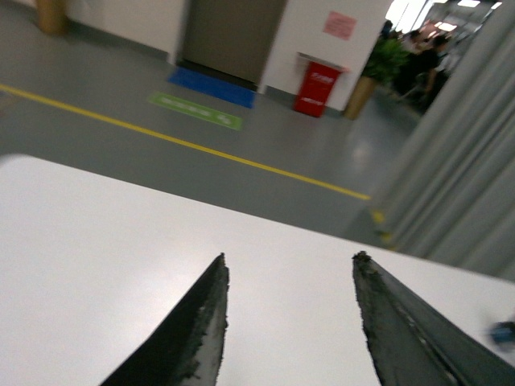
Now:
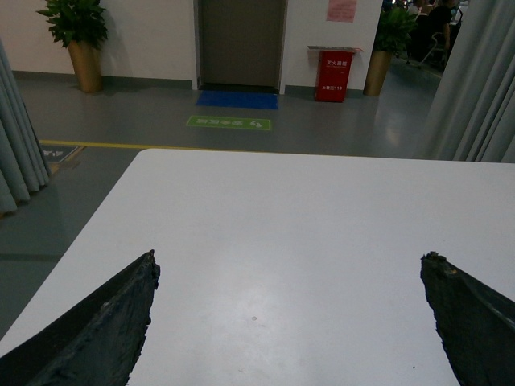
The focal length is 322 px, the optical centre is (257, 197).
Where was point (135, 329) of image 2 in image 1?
on the gripper
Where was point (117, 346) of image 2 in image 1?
on the gripper
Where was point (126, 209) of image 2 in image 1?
out of view
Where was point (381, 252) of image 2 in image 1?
out of view
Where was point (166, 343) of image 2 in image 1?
out of view
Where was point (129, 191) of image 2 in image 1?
out of view
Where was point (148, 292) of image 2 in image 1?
on the gripper
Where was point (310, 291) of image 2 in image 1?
out of view
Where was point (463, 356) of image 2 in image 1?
on the gripper
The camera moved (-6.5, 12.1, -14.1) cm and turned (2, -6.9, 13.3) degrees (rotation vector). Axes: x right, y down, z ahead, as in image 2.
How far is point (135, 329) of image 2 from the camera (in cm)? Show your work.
In image 1: it moves with the camera, so can't triangulate
Estimated depth ≈ 8.6 cm
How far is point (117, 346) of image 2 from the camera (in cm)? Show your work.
In image 1: it moves with the camera, so can't triangulate
Estimated depth ≈ 7.6 cm
